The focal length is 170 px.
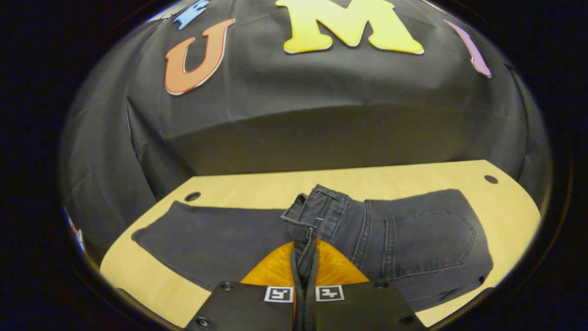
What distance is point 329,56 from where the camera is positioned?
0.296 metres

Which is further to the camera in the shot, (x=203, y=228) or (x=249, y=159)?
(x=249, y=159)

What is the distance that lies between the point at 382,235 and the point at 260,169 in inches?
16.58

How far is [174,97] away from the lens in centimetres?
40.1

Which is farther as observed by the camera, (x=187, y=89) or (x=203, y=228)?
(x=187, y=89)

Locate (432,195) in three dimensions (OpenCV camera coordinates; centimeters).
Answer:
(26.8, 6.1, 23.1)

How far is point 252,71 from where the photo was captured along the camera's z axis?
0.347m

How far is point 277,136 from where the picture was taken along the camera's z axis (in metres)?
0.431

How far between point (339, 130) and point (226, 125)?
30.6cm

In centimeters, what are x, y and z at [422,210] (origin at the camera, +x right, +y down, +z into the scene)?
(21.3, 8.2, 20.3)

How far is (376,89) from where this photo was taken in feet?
1.007

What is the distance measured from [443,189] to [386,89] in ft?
0.929

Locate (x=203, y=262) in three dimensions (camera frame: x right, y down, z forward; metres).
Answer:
(-0.142, 0.164, 0.182)

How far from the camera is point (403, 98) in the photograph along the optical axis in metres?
0.299

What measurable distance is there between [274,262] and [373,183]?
1.051ft

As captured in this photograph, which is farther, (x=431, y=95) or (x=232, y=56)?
(x=232, y=56)

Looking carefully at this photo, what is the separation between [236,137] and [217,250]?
1.128 feet

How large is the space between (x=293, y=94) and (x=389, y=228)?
0.364 meters

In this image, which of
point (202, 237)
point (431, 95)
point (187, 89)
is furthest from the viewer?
point (187, 89)

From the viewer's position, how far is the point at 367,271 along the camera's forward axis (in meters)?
0.134

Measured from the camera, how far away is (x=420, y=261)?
0.115 m

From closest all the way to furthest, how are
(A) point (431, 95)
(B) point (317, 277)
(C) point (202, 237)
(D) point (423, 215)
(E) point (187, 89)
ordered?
(B) point (317, 277) < (D) point (423, 215) < (C) point (202, 237) < (A) point (431, 95) < (E) point (187, 89)

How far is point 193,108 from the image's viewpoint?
1.351 ft
